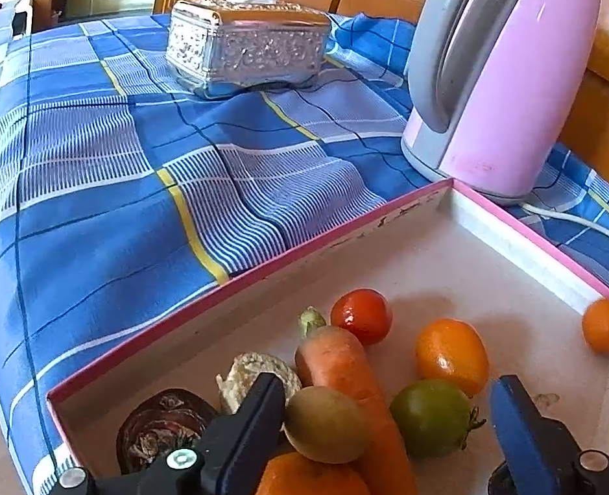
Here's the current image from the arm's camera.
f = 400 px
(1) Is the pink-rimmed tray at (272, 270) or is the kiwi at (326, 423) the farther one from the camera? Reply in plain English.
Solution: Between the pink-rimmed tray at (272, 270) and the kiwi at (326, 423), the one lying at greater depth is the pink-rimmed tray.
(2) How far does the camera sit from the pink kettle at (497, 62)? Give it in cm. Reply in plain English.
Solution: Seen from the camera, the pink kettle at (497, 62) lies at a depth of 27cm.
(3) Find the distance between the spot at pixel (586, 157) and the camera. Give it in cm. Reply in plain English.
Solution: Seen from the camera, the spot at pixel (586, 157) lies at a depth of 41cm.
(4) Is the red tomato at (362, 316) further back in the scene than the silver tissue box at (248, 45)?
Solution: no
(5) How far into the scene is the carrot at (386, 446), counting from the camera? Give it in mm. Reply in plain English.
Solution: From the viewpoint of this photo, the carrot at (386, 446) is 123mm away.
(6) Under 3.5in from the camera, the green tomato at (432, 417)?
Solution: no
